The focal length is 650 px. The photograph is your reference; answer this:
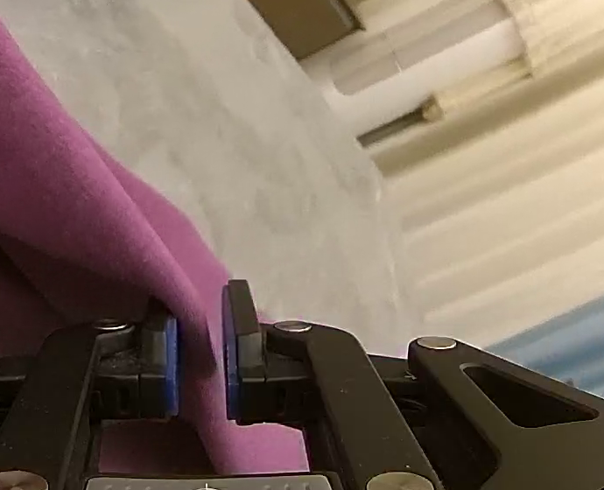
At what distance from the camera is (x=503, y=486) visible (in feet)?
0.224

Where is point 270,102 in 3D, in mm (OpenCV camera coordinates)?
(-29, -134, 607)

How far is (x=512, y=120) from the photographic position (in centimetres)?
214.1

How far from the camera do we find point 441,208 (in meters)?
2.160

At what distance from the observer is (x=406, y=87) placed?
2.060 m

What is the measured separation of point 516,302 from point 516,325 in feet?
0.233

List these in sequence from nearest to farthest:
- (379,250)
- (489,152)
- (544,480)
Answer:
(544,480) → (379,250) → (489,152)

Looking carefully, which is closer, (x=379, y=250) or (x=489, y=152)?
(x=379, y=250)

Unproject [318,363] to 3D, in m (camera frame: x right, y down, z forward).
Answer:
(0.003, 0.018, 0.097)

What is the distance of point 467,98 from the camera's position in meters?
2.158

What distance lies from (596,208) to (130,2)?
1.845 m

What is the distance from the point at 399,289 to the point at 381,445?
0.734 metres

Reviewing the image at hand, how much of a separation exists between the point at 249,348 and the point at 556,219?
2.037m

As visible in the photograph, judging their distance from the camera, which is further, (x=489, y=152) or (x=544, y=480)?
(x=489, y=152)

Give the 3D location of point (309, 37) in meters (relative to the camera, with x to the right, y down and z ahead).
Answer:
(0.030, -0.615, 1.883)

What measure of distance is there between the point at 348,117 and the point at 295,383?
209.9cm

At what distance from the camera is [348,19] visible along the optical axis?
1.853 meters

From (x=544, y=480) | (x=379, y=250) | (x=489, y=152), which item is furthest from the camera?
(x=489, y=152)

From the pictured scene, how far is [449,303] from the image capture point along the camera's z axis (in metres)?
2.052

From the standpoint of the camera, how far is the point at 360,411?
83mm

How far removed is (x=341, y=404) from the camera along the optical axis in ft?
0.276

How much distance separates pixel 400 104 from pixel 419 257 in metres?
0.510
